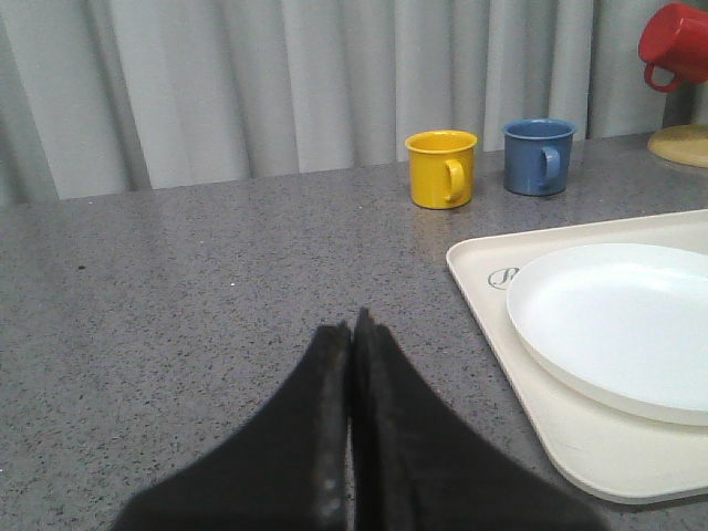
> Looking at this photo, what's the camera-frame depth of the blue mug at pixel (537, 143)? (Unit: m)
The blue mug at pixel (537, 143) sits about 0.564 m away.
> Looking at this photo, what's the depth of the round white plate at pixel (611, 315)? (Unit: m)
The round white plate at pixel (611, 315) sits about 0.386 m away.
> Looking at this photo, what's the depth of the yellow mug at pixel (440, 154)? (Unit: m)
The yellow mug at pixel (440, 154) sits about 0.550 m away.
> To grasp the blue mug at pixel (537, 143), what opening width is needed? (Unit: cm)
Around 6.6 cm, I'd say.
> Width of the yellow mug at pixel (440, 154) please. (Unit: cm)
Approximately 6.6 cm.
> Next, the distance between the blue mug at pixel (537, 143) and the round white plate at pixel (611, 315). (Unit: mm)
Just about 235 mm.
